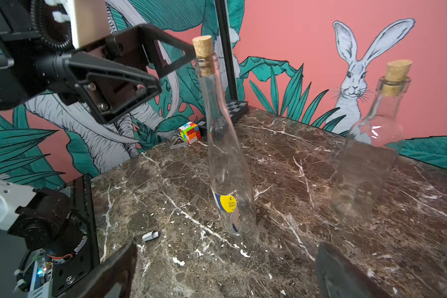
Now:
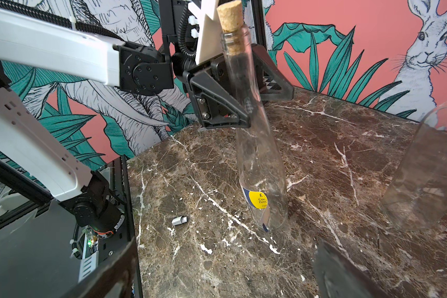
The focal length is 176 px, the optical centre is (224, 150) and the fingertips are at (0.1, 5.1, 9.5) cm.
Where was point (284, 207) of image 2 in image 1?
[253, 214]
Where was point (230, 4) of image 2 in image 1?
[203, 37]
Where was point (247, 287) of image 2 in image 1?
[220, 292]
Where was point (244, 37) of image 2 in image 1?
[214, 63]
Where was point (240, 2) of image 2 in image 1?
[211, 36]
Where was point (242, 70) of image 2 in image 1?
[213, 89]
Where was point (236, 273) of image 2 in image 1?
[208, 281]
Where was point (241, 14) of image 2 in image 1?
[211, 45]
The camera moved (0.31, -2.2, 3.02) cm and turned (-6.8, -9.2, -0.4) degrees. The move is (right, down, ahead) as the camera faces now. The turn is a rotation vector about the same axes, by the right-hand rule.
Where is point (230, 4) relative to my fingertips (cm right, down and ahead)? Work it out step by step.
Same point in image 1: (203, 37)
Lens distortion: small
Without the rotation = (203, 37) rotated by (6.8, 9.2, 0.4) degrees = (232, 6)
Parallax in x = 232 - 230 = 2 px, too small to triangulate
Estimated depth ≈ 14.9 cm
Right of the camera ≈ 0.5 cm
Down from the camera ≈ -11.6 cm
From the fingertips = (right, down, depth) - fingertips = (0.5, -11.6, 14.9) - (0.1, 5.1, 9.5) = (0.4, -16.7, 5.4) cm
Would closing now pinch that exact spot? no
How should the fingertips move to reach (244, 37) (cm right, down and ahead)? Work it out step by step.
Same point in image 1: (214, 63)
Lens distortion: small
Without the rotation = (214, 63) rotated by (6.8, 9.2, 0.4) degrees = (243, 35)
Parallax in y = 35 - 37 = -2 px, too small to triangulate
Estimated depth ≈ 16.0 cm
Right of the camera ≈ 1.8 cm
Down from the camera ≈ -9.6 cm
From the fingertips = (right, down, depth) - fingertips = (1.8, -9.6, 16.0) - (0.1, 5.1, 9.5) = (1.7, -14.7, 6.5) cm
Would closing now pinch that exact spot? no
